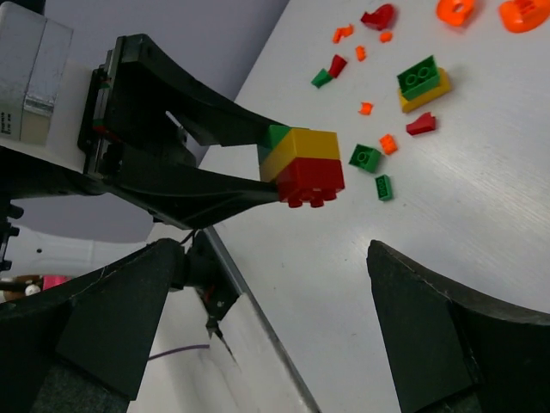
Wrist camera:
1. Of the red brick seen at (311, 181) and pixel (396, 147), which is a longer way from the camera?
pixel (396, 147)
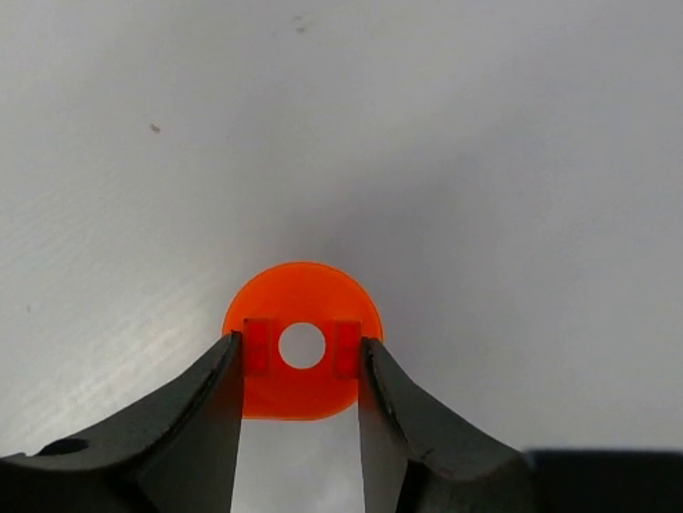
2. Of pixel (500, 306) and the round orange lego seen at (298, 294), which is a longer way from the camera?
pixel (500, 306)
